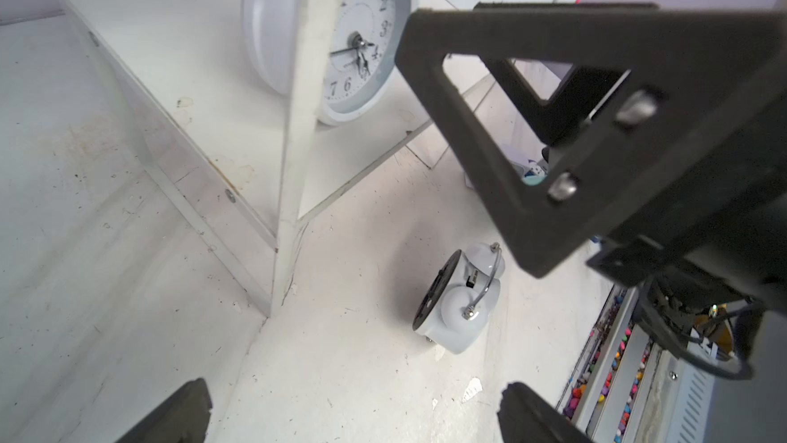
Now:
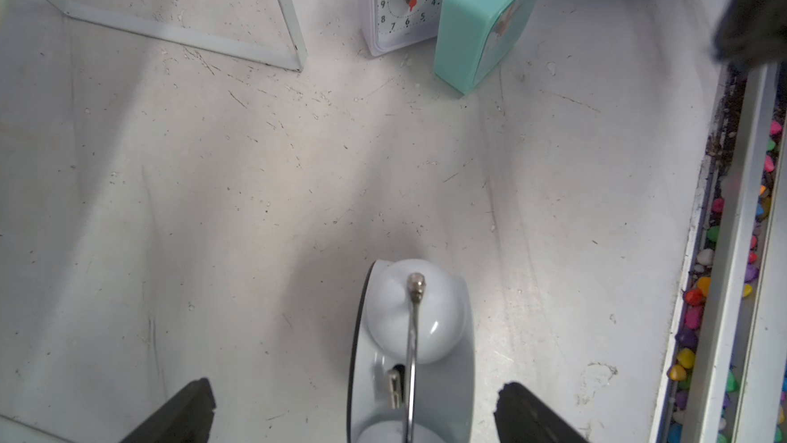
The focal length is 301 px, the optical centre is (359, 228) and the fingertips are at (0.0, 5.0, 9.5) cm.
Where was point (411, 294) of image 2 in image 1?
[495, 247]
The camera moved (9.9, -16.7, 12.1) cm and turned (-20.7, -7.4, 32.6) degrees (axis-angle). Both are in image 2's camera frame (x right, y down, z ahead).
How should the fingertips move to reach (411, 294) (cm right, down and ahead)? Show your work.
In image 1: (495, 247)
Lens distortion: small
With the camera's turn undone = (495, 247) rotated by (20.7, 7.4, -32.6) degrees = (512, 34)
Disparity in y = 34 - 294 = -260 px
Pixels from centre = 34 - 228 = -194 px
Depth = (focal length · move down - pixels from centre · move ahead) / disparity = (301 · (-16.7) - (-194) · 12.1) / (-260) = (-5026.7 - (-2347.4)) / (-260) = -2679.3 / (-260) = 10.3 cm
Right of the camera ≈ 1.8 cm
Down from the camera ≈ 2.1 cm
Offset = (right, down, depth) - fingertips = (1.8, 2.1, 10.3) - (0.0, 5.0, 9.5) = (1.8, -2.9, 0.8) cm
Between the fingers? no
